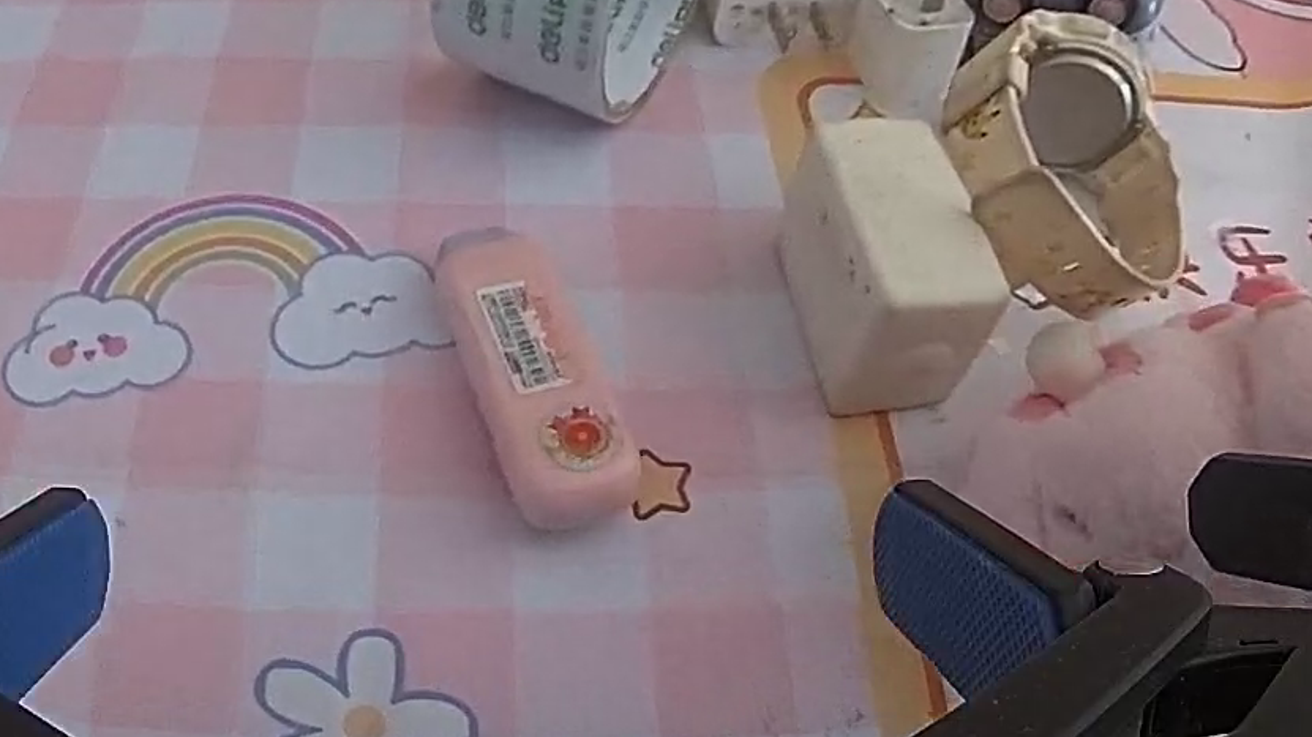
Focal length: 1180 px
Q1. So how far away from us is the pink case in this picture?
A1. 9.0 in

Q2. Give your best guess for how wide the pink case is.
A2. 1.0 in

